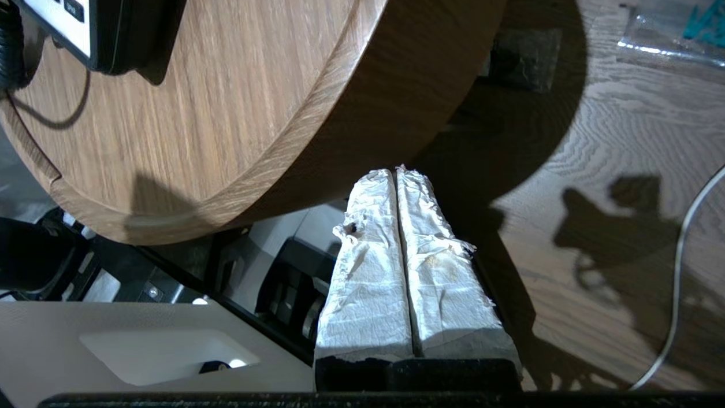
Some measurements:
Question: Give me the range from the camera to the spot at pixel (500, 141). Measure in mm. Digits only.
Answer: 700

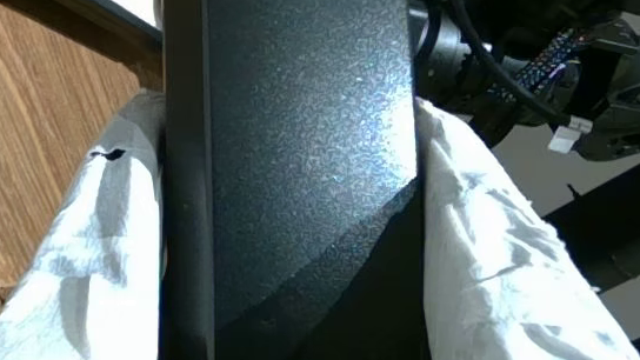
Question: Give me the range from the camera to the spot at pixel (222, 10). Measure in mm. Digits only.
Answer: 96

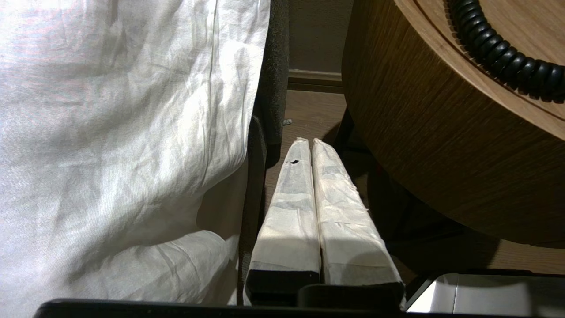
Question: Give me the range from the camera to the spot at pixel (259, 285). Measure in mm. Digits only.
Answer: 70

